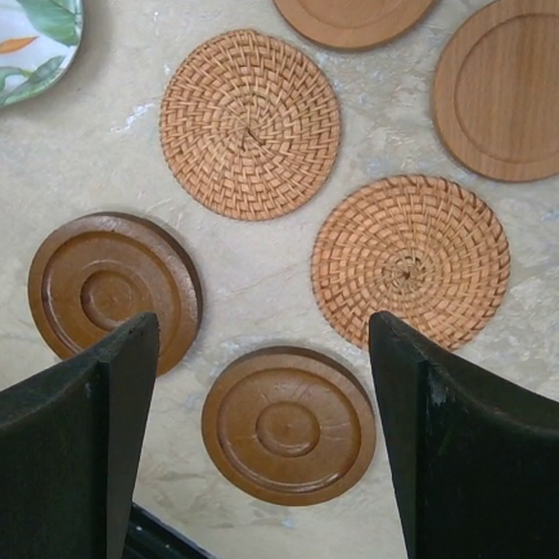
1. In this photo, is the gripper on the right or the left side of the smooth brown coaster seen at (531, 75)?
Left
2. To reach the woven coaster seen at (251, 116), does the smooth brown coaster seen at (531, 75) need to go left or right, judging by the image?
Left
